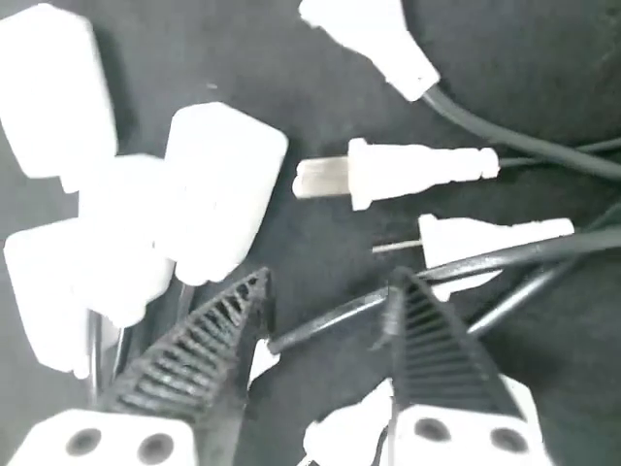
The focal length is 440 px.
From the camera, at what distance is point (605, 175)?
0.11 m

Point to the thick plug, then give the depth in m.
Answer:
(408, 174), 0.119 m

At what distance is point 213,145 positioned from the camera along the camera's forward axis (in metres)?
0.12

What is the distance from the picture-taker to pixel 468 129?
0.392ft

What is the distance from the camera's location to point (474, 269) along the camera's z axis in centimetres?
11.5

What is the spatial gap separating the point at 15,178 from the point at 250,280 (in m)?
0.12

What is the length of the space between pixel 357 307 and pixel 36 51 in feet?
0.43

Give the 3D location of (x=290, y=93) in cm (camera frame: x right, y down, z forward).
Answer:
(-0.4, -4.0, 13.3)

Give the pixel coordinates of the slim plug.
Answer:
[495, 236]

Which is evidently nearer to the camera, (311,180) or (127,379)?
(127,379)

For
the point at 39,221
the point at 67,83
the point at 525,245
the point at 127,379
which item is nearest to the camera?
the point at 127,379

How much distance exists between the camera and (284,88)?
13.4cm

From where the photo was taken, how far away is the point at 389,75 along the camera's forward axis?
121mm

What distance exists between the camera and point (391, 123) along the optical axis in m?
0.13

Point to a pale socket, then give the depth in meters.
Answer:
(224,189), 0.128 meters

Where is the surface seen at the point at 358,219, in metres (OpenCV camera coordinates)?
(0.017, -0.002, 0.137)

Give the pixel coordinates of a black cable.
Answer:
[320,321]

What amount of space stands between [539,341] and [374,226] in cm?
5.8

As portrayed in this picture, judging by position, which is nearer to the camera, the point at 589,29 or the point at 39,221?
the point at 589,29

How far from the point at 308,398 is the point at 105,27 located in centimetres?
14.7

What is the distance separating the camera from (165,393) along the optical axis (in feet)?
0.28
